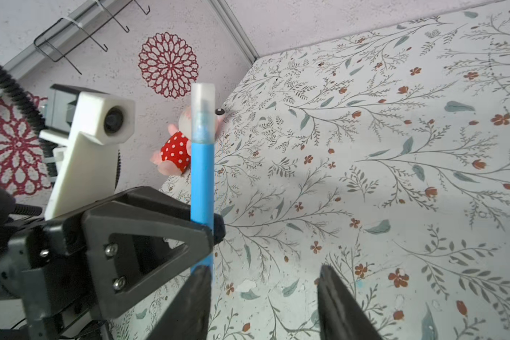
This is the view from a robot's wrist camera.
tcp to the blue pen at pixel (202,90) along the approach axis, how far The blue pen at pixel (202,90) is 0.09 metres ahead.
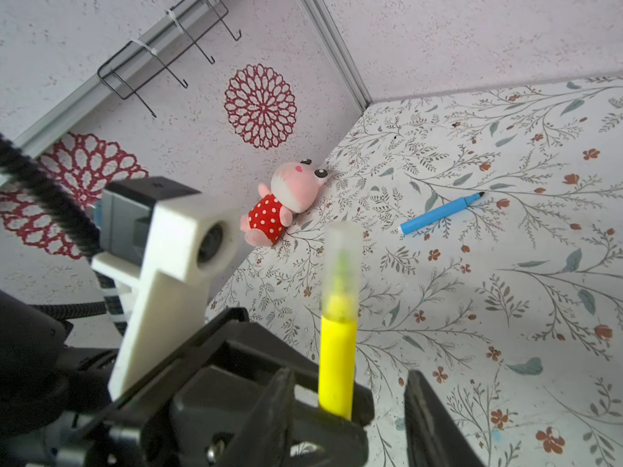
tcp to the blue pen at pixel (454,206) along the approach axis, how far The blue pen at pixel (454,206) is 0.29 metres ahead.
